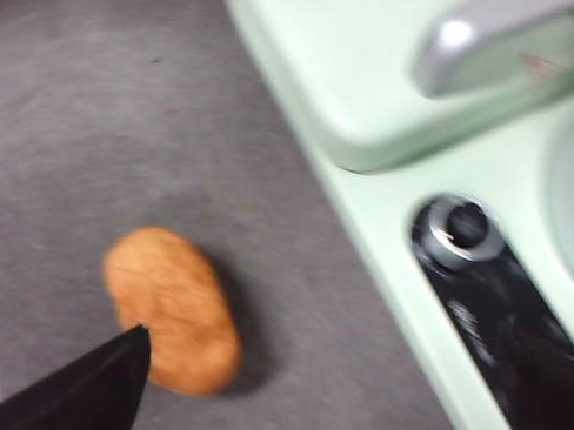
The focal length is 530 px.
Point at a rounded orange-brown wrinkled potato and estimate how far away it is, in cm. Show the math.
Position in the image: (171, 308)
Edge pixels: (139, 228), (208, 394)
Span in the image = √((208 − 139)² + (394 − 228)²) = 180 px
Physical span ≈ 9.1 cm
Depth = focal length × physical span ÷ span in the image = 530 × 9.1 ÷ 180 = 26.8 cm
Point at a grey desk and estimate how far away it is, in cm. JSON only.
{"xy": [80, 111], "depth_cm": 34.7}
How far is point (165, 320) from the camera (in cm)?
25.1
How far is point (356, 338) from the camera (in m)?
0.30
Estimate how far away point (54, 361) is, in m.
0.29
